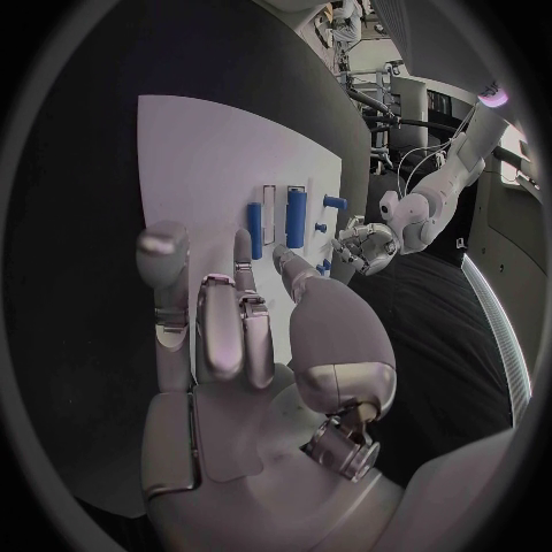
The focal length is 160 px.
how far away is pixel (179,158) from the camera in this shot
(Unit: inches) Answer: It's roughly 3.8 in from the lens.
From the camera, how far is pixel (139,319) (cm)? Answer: 10.5 cm, roughly.
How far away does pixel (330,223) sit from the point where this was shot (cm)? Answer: Depth: 33.0 cm.
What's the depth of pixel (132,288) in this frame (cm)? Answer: 9.6 cm from the camera.
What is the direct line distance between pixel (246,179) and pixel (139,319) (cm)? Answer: Roughly 14.9 cm.
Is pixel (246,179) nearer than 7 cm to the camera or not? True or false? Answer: false
